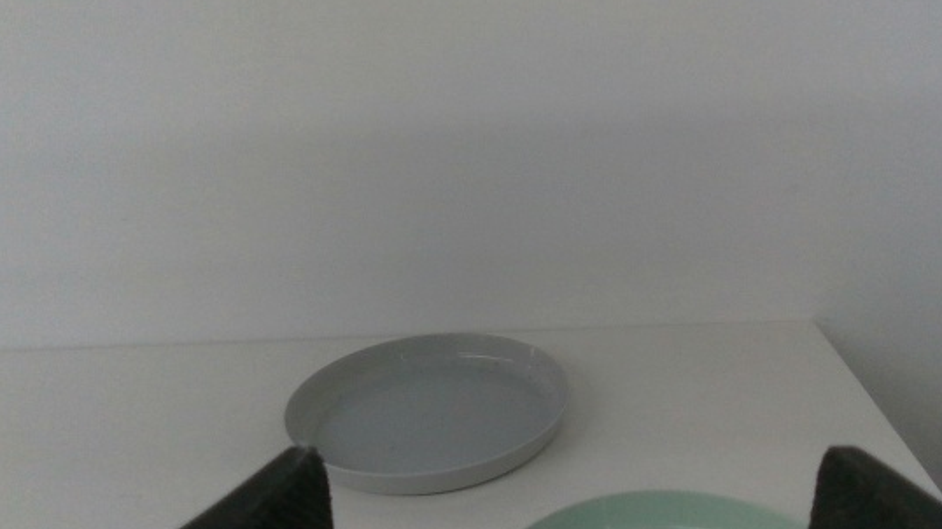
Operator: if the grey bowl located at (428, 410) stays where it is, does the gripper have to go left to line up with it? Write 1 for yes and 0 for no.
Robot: 1
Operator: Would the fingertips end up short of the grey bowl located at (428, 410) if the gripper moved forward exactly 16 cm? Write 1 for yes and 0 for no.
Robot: 1
